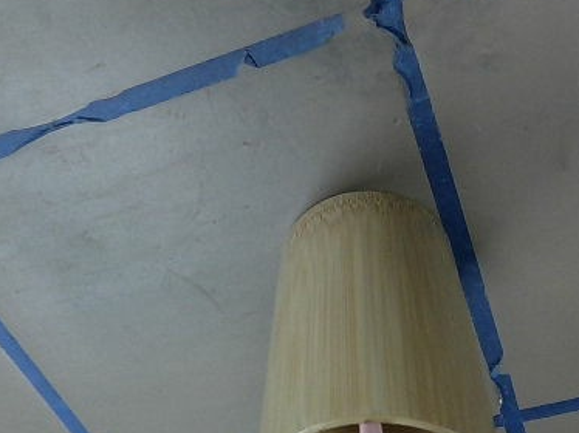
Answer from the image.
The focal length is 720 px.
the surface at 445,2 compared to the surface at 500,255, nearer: The surface at 445,2
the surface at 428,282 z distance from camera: 272 mm
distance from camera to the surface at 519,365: 368 mm
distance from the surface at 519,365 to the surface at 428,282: 128 mm
